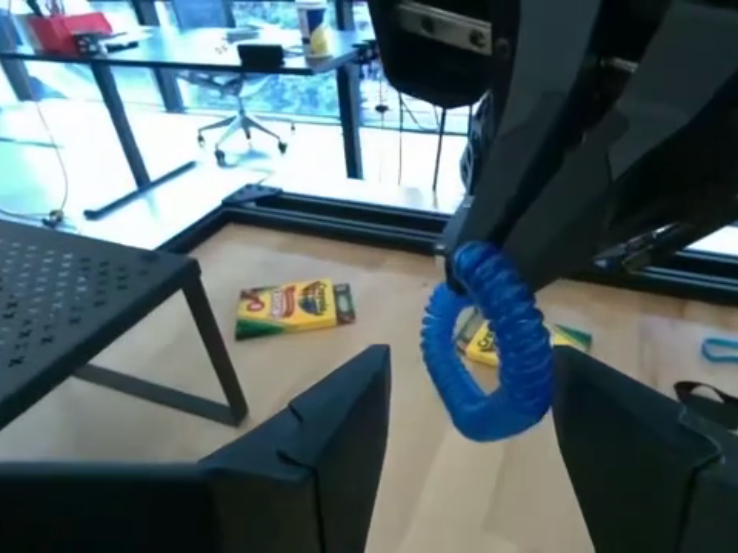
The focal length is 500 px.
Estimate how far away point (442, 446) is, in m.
0.376
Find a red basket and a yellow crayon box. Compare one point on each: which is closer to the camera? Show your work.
Red basket: pixel (54, 29), depth ~ 206.1 cm
Yellow crayon box: pixel (297, 306), depth ~ 50.6 cm
Compare the depths: 50.6 < 206.1
Closer to the camera: yellow crayon box
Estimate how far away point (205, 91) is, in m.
3.533
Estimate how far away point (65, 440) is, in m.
0.386
